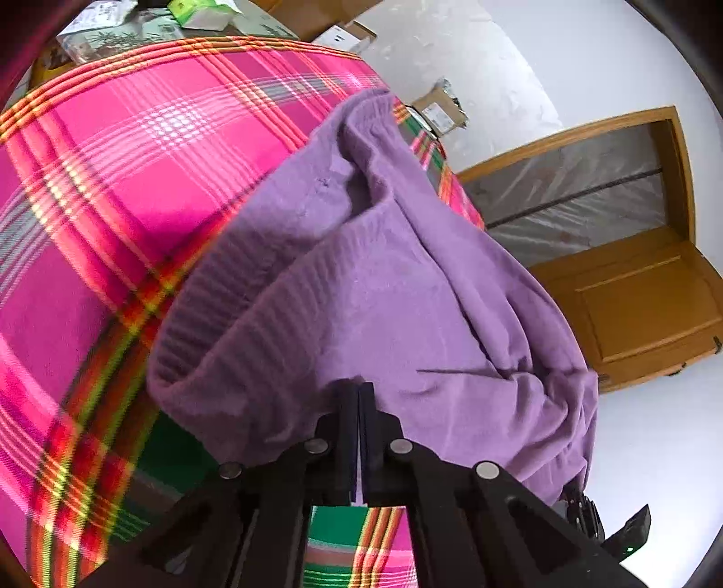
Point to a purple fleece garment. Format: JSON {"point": [362, 281]}
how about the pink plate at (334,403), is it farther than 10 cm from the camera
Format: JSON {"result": null}
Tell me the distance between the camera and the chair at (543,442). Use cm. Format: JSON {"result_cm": null}
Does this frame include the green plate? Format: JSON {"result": false}
